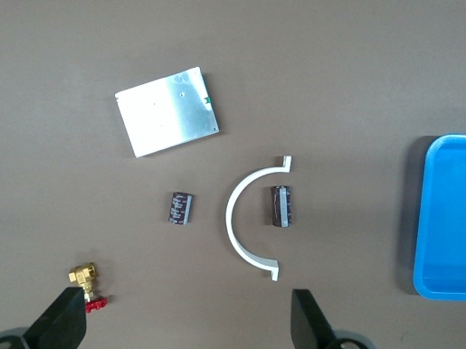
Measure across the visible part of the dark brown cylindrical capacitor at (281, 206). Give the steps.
Real size ≈ 6.1 cm
Edges: (280, 186), (282, 226)
Size in the image = √((282 − 280)² + (226 − 186)²) = 40 px
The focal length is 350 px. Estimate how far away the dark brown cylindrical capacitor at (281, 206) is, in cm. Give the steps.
Depth = focal length × real size / size in the image = 350 × 6.1 / 40 = 53.4 cm
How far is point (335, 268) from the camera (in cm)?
58.1
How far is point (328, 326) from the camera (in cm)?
11.9
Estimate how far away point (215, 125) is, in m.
0.518
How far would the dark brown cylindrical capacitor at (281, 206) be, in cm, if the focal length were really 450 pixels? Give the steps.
Depth = focal length × real size / size in the image = 450 × 6.1 / 40 = 68.6 cm
